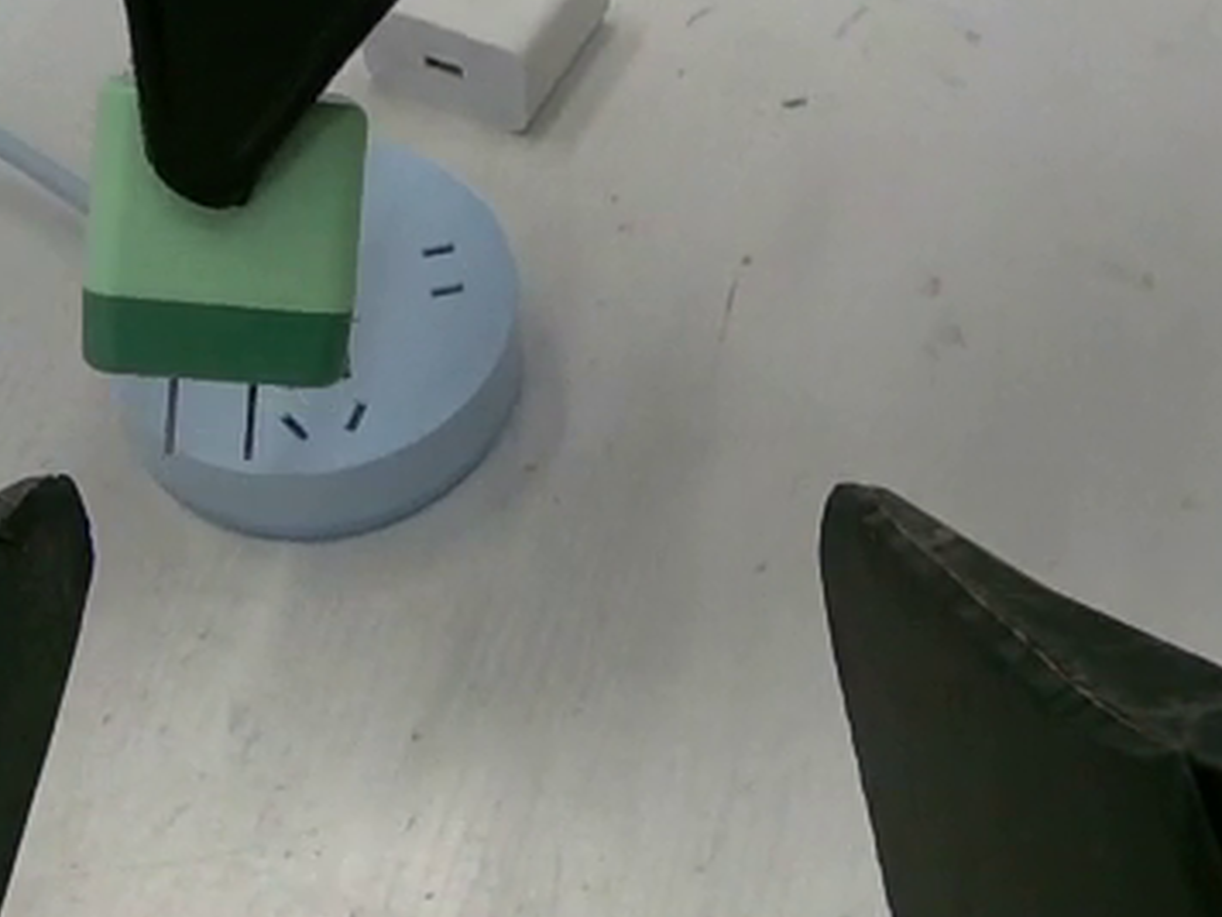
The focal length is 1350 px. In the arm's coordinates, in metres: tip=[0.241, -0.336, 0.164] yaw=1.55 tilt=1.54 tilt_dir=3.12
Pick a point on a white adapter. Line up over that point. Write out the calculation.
White adapter: at (496, 22)
Where the gripper would land: (495, 906)
Offset right in the image ≈ -0.001 m
Offset up in the image ≈ 0.223 m
Image right, in the arm's axes = (cos(yaw), sin(yaw)) = (cos(1.55), sin(1.55)) = (0.021, 1.000)
Image up, in the arm's axes = (-sin(yaw), cos(yaw)) = (-1.000, 0.021)
Move = offset right × image right + offset up × image up = -0.001 × (0.021, 1.000) + 0.223 × (-1.000, 0.021) = (-0.223, 0.004) m
Goal = tip + move = (0.241, -0.336) + (-0.223, 0.004) = (0.018, -0.332) m
Distance to move = √((-0.223)² + 0.004²) = 0.223 m
Lined up before moving (within 0.02 m)? 0.223 ≥ 0.02, so no
